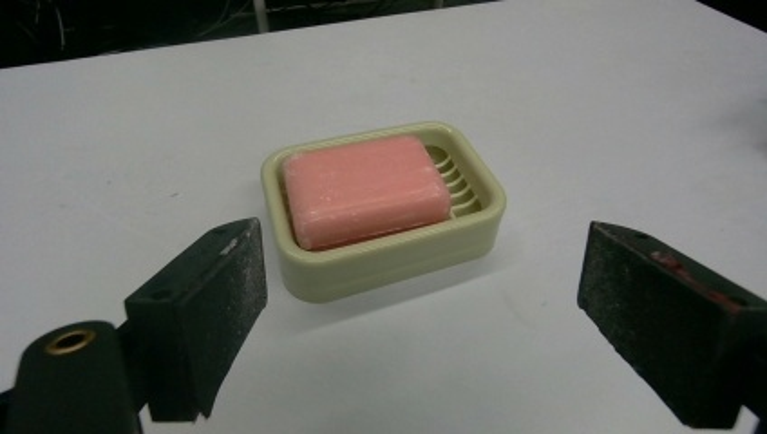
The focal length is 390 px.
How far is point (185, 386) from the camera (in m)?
0.06
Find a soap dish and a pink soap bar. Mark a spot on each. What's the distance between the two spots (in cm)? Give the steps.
Soap dish: pixel (326, 275), depth ≈ 18.3 cm
Pink soap bar: pixel (366, 187), depth ≈ 18.8 cm
Offset across the image ≈ 4.6 cm
Depth offset = 18.8 - 18.3 = 0.5 cm
Distance = √(offset across the image² + depth offset²) = √(4.6² + 0.5²) = 4.6 cm
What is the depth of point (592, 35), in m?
0.41
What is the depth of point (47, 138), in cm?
26.6
